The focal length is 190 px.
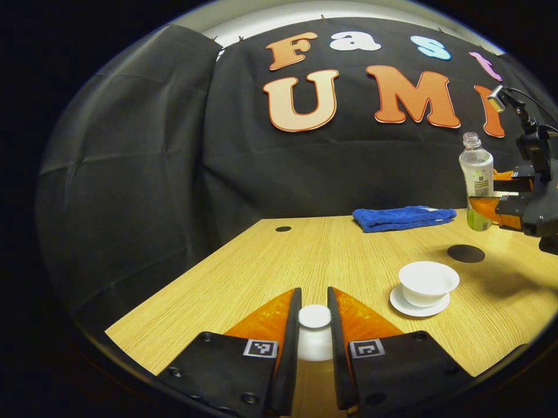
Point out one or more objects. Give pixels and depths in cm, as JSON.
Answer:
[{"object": "wooden table", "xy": [265, 273], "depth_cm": 36.8}, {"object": "white teacup lid", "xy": [314, 335], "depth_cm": 8.4}, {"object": "dark round coaster", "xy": [465, 253], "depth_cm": 25.1}, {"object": "folded blue towel", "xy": [403, 217], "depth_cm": 50.7}]

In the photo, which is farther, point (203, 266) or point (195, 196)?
point (195, 196)

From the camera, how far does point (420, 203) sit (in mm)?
590

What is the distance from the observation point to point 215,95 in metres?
0.72

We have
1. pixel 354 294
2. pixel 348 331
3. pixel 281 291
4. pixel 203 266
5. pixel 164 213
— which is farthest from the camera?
pixel 164 213

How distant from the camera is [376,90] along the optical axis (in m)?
0.52

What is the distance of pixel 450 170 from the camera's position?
497 millimetres

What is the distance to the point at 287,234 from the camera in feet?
1.99

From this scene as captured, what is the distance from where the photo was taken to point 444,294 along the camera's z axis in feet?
0.44

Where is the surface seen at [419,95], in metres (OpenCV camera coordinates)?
(0.523, -0.532, 0.443)

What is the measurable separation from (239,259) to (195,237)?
324 millimetres

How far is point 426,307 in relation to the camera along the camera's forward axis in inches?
6.04

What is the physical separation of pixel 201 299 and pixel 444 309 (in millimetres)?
386

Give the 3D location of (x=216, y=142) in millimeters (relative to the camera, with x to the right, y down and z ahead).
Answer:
(-300, -343, 780)

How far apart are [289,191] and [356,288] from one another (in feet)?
1.84

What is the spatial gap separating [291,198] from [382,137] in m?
0.47

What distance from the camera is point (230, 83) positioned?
69.8cm

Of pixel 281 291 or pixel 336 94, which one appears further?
pixel 336 94
